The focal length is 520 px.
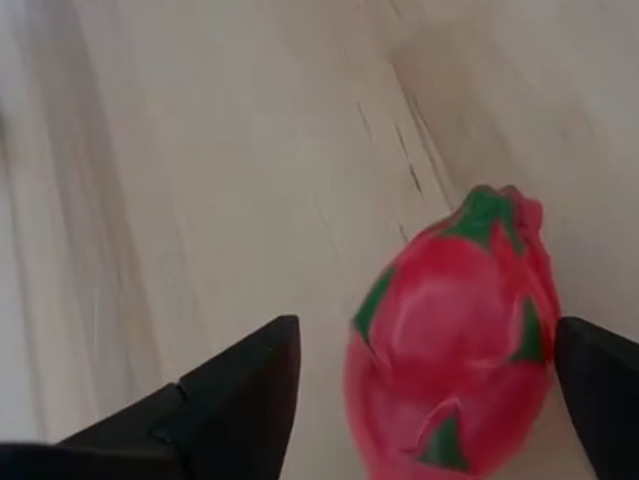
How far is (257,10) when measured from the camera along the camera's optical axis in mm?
207

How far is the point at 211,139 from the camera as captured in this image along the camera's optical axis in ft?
0.650

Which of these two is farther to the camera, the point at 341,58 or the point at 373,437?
the point at 341,58

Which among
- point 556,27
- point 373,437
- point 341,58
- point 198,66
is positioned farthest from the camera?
point 198,66

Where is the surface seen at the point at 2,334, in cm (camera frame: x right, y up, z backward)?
(-12.0, -3.6, -21.1)

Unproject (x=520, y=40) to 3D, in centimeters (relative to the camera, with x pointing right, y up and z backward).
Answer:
(6.5, 6.5, -16.2)

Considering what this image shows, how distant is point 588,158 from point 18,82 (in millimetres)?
241

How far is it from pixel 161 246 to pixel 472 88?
121 millimetres

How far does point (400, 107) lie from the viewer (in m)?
0.172

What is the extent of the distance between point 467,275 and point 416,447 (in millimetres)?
36

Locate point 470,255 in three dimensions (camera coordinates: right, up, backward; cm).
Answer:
(3.1, -0.3, -10.4)

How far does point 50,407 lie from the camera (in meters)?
0.193

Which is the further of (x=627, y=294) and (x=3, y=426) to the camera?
(x=3, y=426)

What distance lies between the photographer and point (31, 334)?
8.10 inches

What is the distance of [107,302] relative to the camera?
0.196 m

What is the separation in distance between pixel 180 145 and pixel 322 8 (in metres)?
0.074

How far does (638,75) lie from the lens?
0.473ft

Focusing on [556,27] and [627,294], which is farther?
[556,27]

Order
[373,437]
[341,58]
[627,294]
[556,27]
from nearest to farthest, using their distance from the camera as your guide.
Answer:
[373,437]
[627,294]
[556,27]
[341,58]

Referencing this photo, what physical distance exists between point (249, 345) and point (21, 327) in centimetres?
15.5

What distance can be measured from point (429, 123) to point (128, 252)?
0.388 feet

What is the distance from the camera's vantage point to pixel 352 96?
0.180 metres

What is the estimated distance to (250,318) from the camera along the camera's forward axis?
0.172 metres
